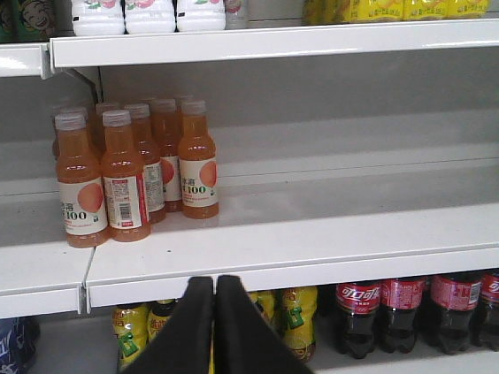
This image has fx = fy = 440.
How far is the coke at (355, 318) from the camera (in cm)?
79.4
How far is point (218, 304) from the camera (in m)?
0.098
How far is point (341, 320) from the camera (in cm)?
83.3
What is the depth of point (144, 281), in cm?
58.1
